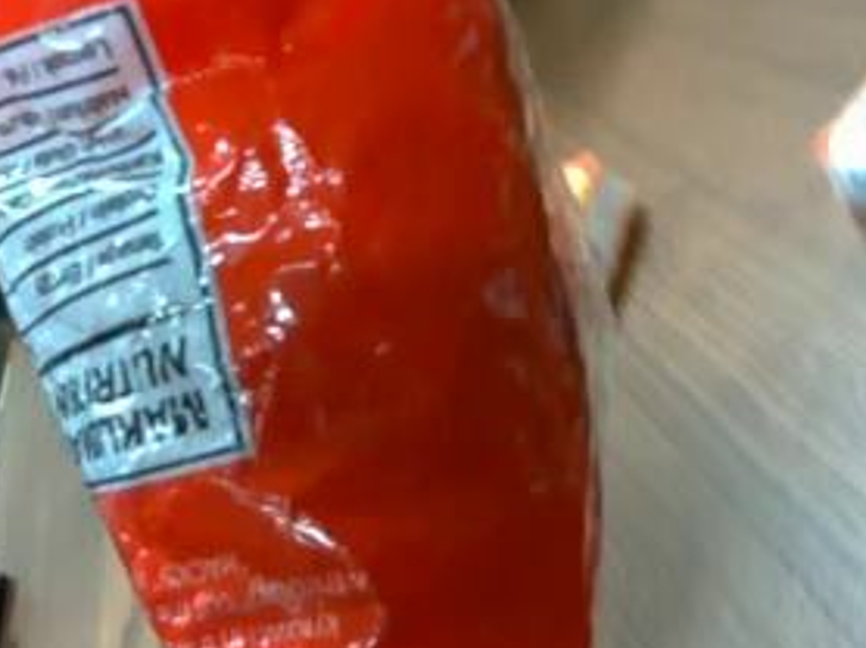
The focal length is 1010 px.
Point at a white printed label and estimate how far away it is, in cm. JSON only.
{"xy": [73, 157], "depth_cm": 6.2}
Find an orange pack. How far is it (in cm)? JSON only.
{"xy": [244, 123], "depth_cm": 6.0}
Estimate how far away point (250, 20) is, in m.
0.062
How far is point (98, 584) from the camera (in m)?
0.496
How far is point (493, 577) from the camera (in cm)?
6.2
